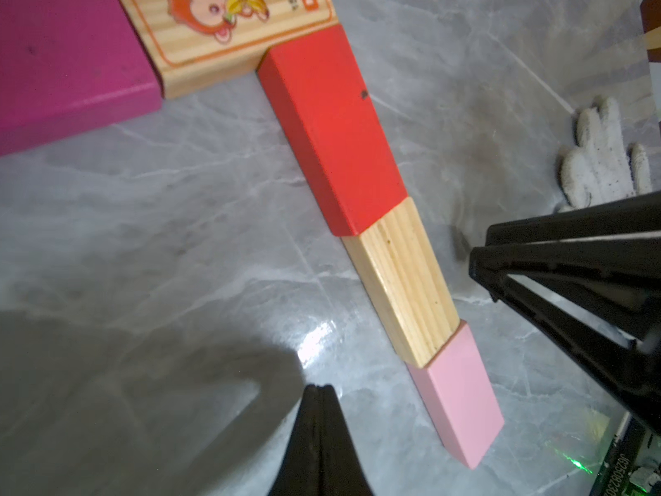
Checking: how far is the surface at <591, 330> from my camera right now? 114 millimeters, roughly.
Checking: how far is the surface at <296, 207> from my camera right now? 102 millimeters, roughly.
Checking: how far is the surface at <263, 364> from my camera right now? 97 millimeters, roughly.
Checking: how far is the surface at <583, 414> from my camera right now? 222 millimeters, roughly.
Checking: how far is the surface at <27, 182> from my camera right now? 65 millimeters, roughly.
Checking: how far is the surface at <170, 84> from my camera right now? 71 millimeters, roughly.
